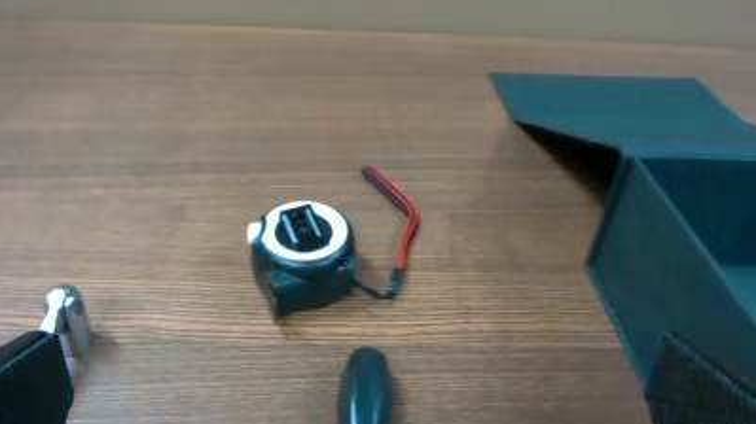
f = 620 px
**Question:** Is the gripper going to be short of the tape measure even after moving 0.5 m in the direction it points?
**Answer:** No

**Question:** Lateral shift needed to align the end effector with the tape measure? Answer in a sentence.
**Answer:** Laterally, the tape measure lies away from the gripper tips by 0.03 m left.

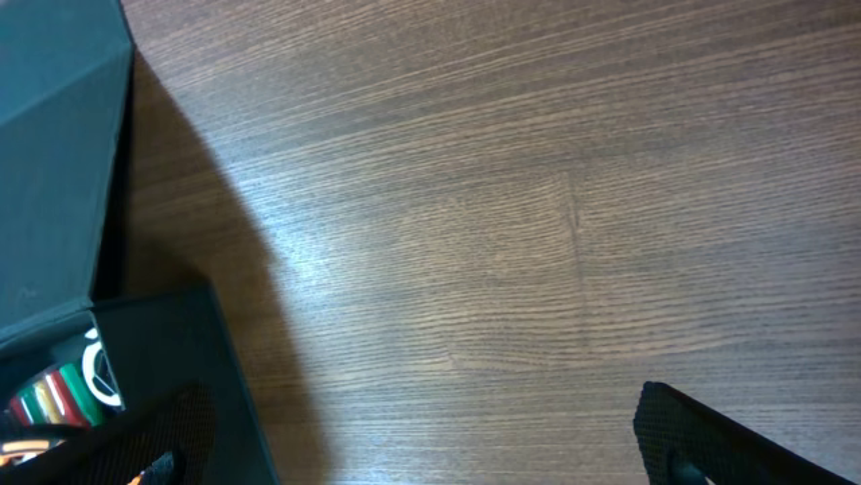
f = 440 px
**Question:** Is the gripper going to be short of the lid even after moving 0.1 m in the direction it points?
**Answer:** Yes

**Question:** Lateral shift needed to align the end effector with the lid? Answer in a sentence.
**Answer:** Laterally, the lid lies away from the gripper tips by 0.25 m left.

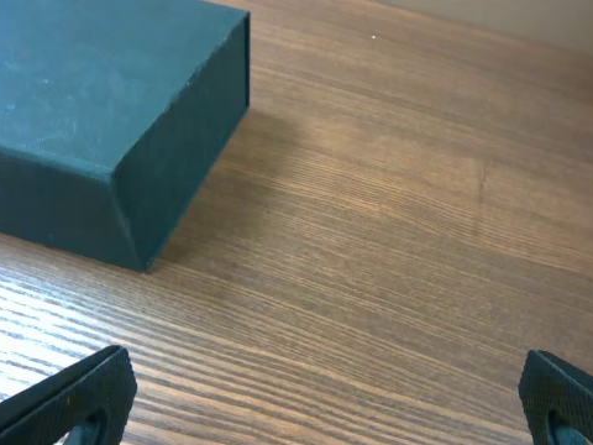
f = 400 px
**Question:** Is the gripper going to be short of the box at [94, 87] even after moving 0.3 m in the direction it points?
**Answer:** No

**Question:** Lateral shift needed to align the end effector with the box? Answer in a sentence.
**Answer:** Laterally, the box lies away from the gripper tips by 0.13 m left.

